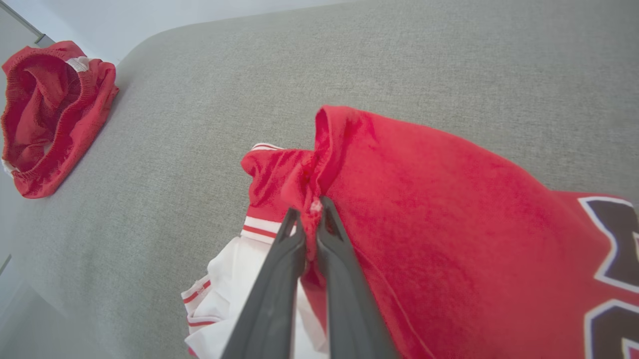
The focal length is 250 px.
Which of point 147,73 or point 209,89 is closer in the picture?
point 209,89

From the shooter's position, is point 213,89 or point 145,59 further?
point 145,59

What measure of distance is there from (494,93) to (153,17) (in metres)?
0.837

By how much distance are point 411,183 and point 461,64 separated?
0.143 m

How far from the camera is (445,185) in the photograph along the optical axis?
13.5 centimetres

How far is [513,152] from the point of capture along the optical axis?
161mm

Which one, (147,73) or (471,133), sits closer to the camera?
(471,133)

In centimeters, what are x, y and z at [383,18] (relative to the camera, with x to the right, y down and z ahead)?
(6.9, -19.8, 26.6)

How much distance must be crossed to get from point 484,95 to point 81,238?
437 millimetres

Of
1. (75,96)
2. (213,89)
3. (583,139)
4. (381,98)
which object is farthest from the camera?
(75,96)

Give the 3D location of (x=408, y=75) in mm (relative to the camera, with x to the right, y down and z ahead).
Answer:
(77, -108, 214)

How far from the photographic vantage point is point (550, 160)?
0.500 ft

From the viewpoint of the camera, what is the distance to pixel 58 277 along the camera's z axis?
275mm

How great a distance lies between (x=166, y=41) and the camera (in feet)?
1.375

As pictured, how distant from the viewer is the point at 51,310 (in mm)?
262

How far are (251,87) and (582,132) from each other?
0.282 meters

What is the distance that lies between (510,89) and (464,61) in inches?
1.85

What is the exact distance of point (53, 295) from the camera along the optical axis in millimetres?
269

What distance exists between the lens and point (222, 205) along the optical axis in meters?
0.218

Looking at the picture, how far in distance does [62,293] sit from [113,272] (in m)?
0.090

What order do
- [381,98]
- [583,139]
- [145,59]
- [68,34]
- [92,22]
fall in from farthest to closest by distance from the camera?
[68,34] > [92,22] > [145,59] > [381,98] > [583,139]

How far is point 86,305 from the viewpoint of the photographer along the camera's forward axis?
9.63 inches

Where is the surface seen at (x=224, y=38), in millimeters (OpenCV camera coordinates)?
(-136, -229, 345)
